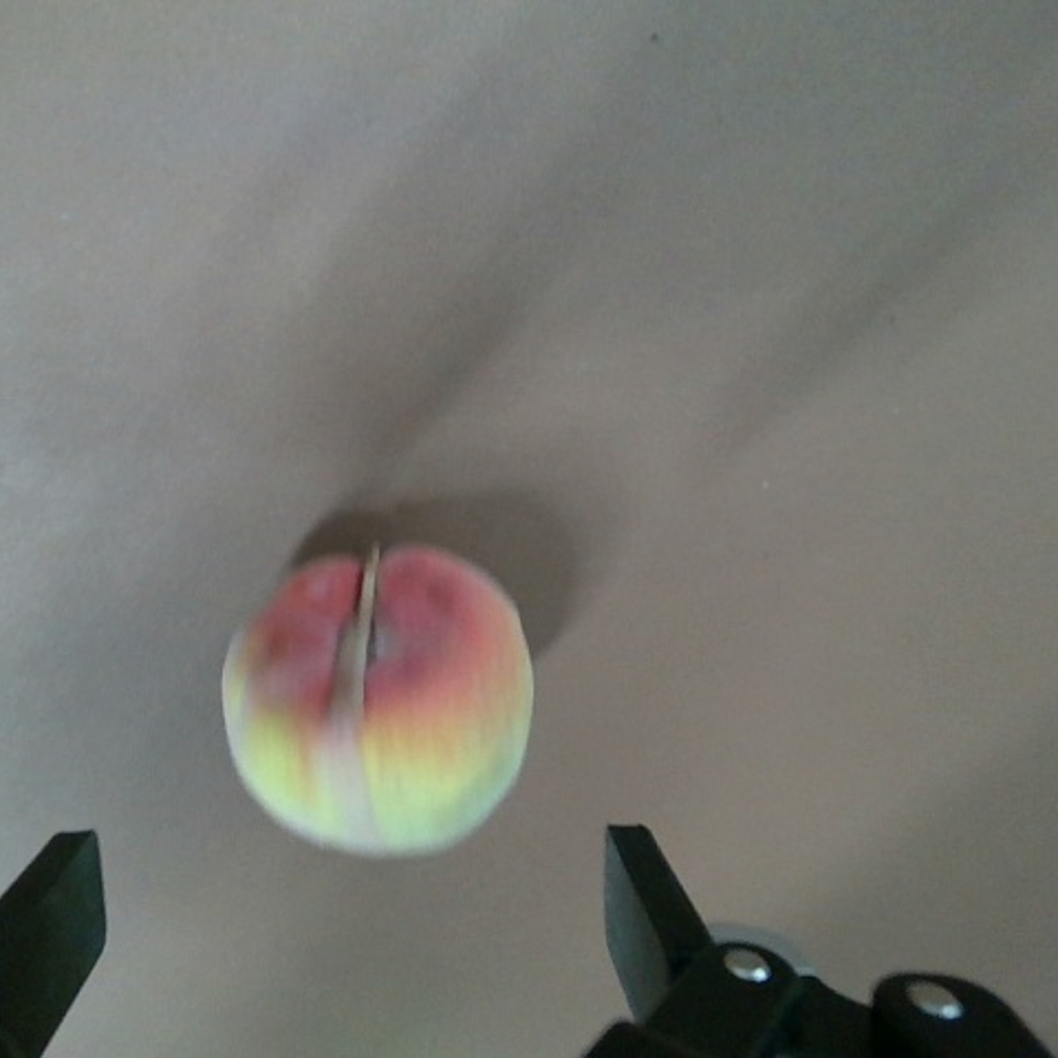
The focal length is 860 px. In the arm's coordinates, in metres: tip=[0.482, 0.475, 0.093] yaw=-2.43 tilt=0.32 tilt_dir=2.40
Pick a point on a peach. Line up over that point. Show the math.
Peach: pixel (378, 684)
Going straight down, the gripper lands at: (355, 774)
Offset right in the image: about 0.006 m
Offset up in the image: about 0.016 m
Image right, in the arm's axes = (cos(yaw), sin(yaw)) = (cos(-2.43), sin(-2.43)) = (-0.757, -0.653)
Image up, in the arm's axes = (-sin(yaw), cos(yaw)) = (0.653, -0.757)
Move = offset right * image right + offset up * image up = 0.006 * (-0.757, -0.653) + 0.016 * (0.653, -0.757) = (0.006, -0.016) m
Goal = tip + move = (0.482, 0.475) + (0.006, -0.016) = (0.488, 0.459) m
Distance to move = sqrt(0.006^2 + (-0.016)^2) = 0.017 m
Lined up before the move (within 0.02 m)? 0.017 < 0.02, so yes
